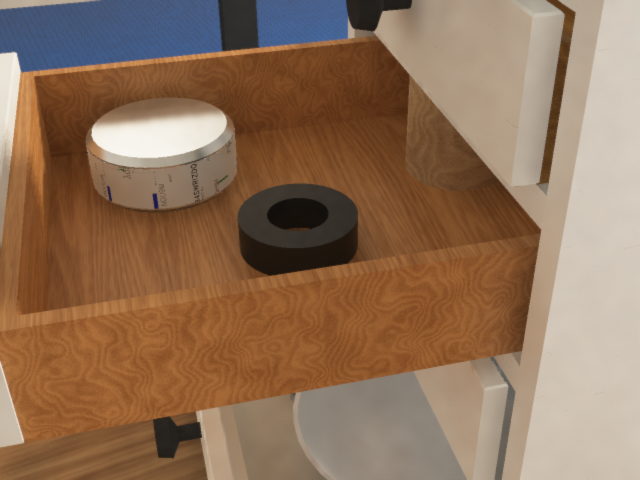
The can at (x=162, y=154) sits 46.2 centimeters from the camera.
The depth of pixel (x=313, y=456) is 51.5 centimeters.
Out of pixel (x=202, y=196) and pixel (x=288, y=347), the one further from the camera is pixel (x=202, y=196).
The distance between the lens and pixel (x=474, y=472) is 42.0 centimeters.
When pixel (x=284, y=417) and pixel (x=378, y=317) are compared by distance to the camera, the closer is pixel (x=378, y=317).
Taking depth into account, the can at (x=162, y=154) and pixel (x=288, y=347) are 16.2 centimeters apart.
